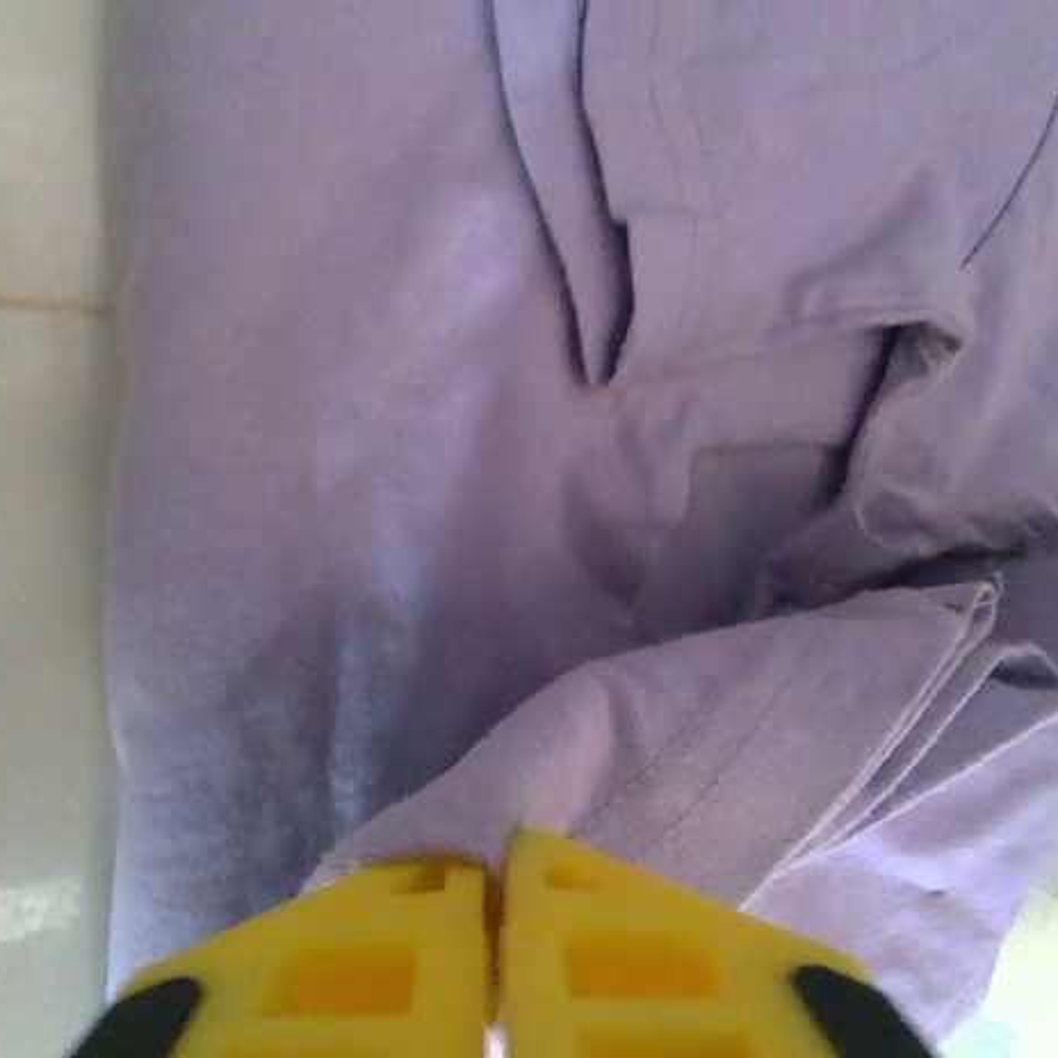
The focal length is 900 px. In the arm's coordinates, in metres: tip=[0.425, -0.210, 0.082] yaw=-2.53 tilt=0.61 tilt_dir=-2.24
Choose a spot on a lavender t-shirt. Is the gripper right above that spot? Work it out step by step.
Lavender t-shirt: at (436, 411)
Spot straight below the gripper: (291, 689)
Offset right in the picture ≈ 0.027 m
Offset up in the picture ≈ 0.041 m
Picture right, in the arm's axes = (cos(yaw), sin(yaw)) = (cos(-2.53), sin(-2.53)) = (-0.819, -0.574)
Picture up, in the arm's axes = (-sin(yaw), cos(yaw)) = (0.574, -0.819)
Move = offset right * picture right + offset up * picture up = 0.027 * (-0.819, -0.574) + 0.041 * (0.574, -0.819) = (0.001, -0.049) m
Target = tip + move = (0.425, -0.210) + (0.001, -0.049) = (0.426, -0.259) m
Length of the move = sqrt(0.001^2 + (-0.049)^2) = 0.049 m
Lined up (within 0.02 m)? 0.049 >= 0.02, so no
